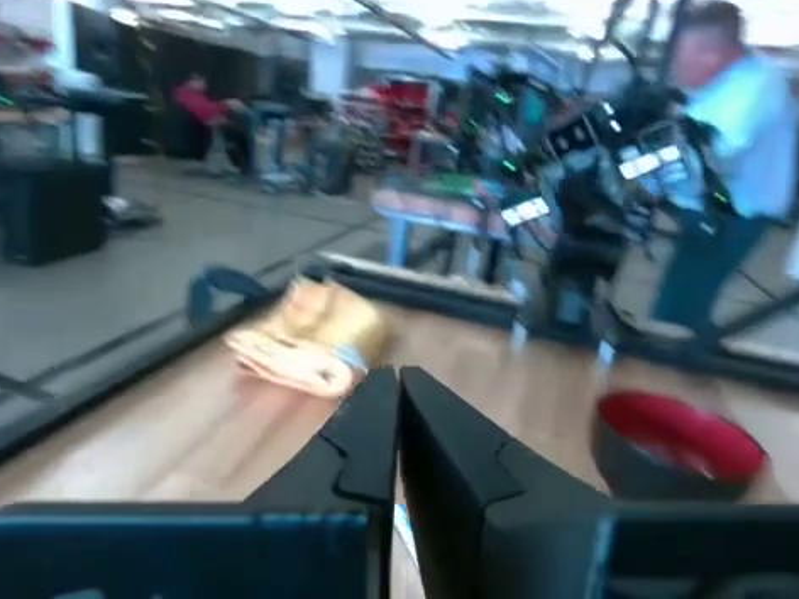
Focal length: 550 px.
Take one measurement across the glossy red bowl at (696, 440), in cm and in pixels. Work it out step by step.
Actual size: about 11.5 cm
Edge pixels: (593, 445), (760, 445)
Apparent size = 760 - 593 = 167 px
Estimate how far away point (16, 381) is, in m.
2.077
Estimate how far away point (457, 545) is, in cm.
6.9
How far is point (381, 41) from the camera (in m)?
5.021
